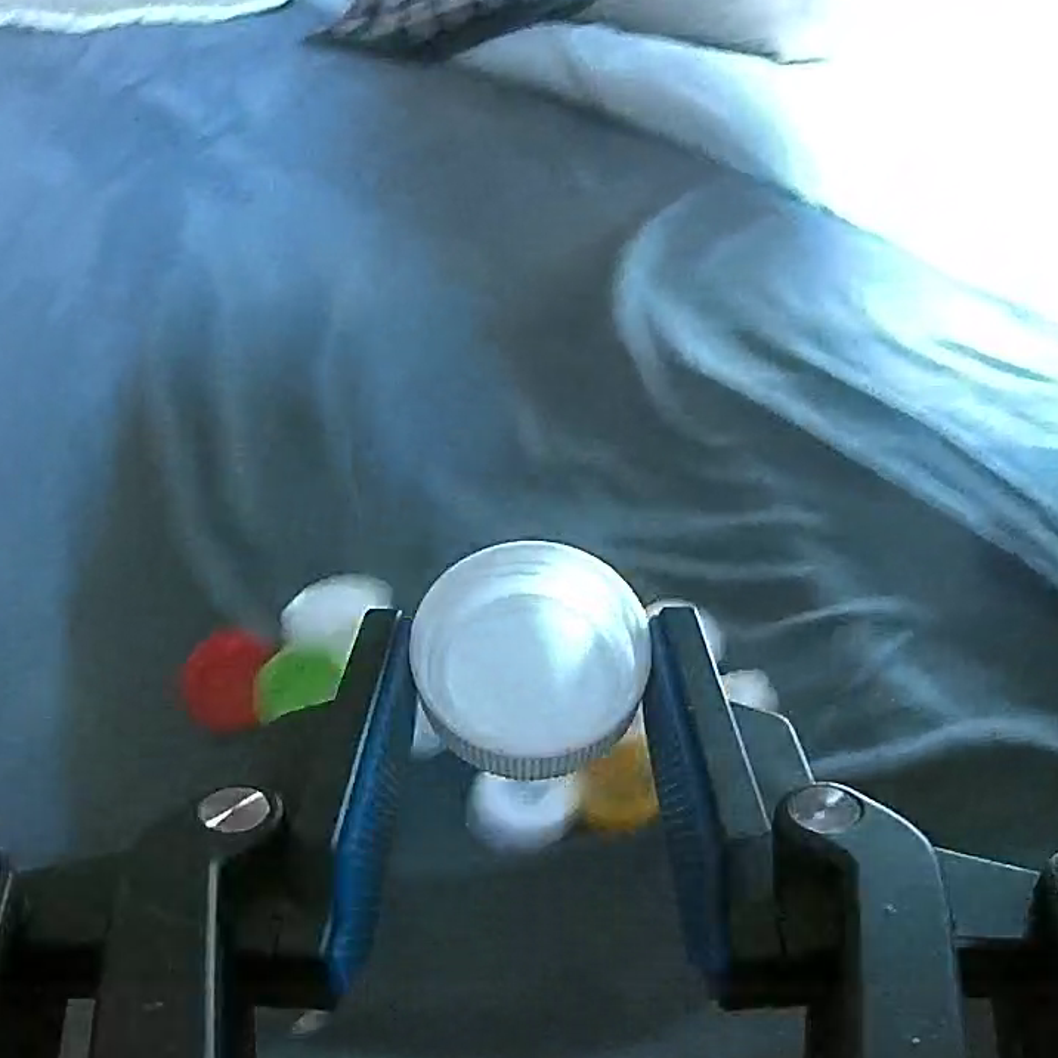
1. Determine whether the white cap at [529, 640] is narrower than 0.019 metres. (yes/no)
No.
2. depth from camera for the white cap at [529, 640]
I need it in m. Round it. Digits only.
0.11
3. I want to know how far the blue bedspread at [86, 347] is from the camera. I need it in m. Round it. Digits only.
0.39
